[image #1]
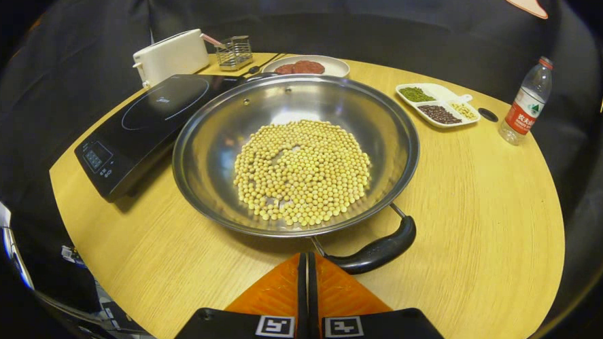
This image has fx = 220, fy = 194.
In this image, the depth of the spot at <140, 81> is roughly 82.0 cm.
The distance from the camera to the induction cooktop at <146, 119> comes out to 30.5 cm.
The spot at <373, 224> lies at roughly 22.2 cm from the camera.
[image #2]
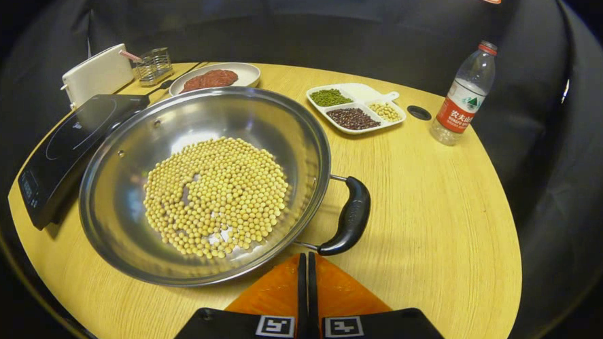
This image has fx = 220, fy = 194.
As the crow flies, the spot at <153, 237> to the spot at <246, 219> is 10.8 cm.
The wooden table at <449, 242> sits 20.6 cm from the camera.
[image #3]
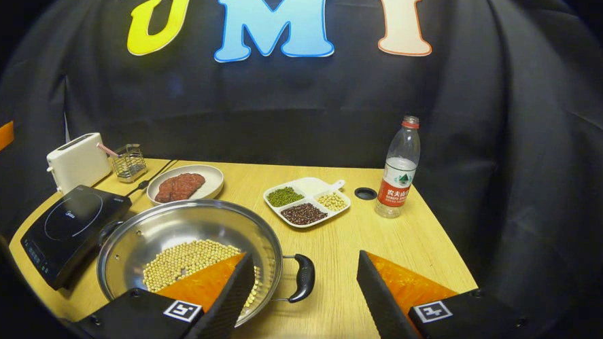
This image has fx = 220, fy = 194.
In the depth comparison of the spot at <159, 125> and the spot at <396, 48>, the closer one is the spot at <396, 48>.
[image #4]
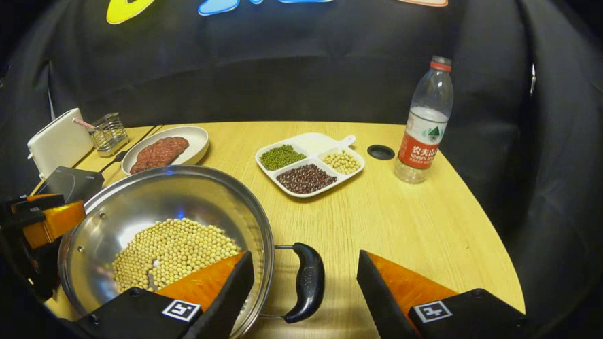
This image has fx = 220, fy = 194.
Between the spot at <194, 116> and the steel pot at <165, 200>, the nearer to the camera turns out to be the steel pot at <165, 200>.
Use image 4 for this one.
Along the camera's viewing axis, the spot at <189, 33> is 43.3 cm out.
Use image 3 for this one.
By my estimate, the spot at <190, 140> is 70.2 cm from the camera.
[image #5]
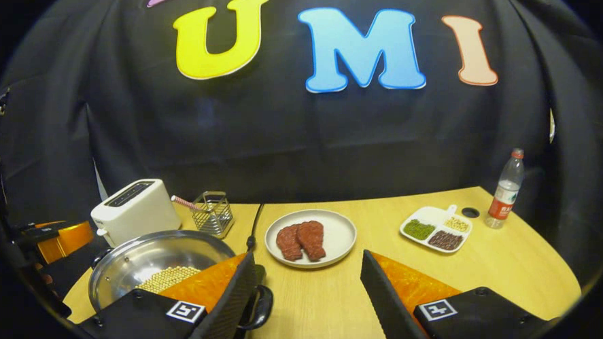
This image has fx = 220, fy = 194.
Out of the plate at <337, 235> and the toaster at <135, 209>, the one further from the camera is the plate.
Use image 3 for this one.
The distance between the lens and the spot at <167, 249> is 30.4 cm.
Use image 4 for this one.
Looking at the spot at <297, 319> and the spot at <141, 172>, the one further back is the spot at <141, 172>.
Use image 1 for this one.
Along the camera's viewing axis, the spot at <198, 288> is 17.6 cm out.
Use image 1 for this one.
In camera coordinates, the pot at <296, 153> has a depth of 28.1 cm.
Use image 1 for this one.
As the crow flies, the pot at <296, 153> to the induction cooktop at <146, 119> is 27.7 cm.
